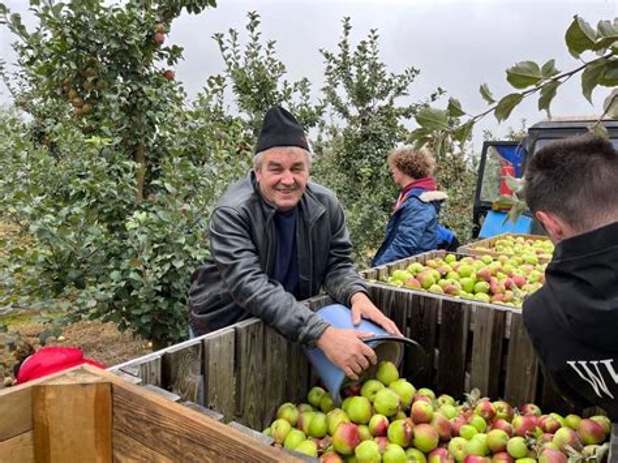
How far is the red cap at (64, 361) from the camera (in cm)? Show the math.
Opposite edges: (15, 382), (103, 366)
Real size ≈ 30.6 cm
Apparent size = √((103 − 15)² + (382 − 366)²) = 89 px
Focal length ≈ 530 px
Depth = focal length × real size / apparent size = 530 × 30.6 / 89 = 182.2 cm
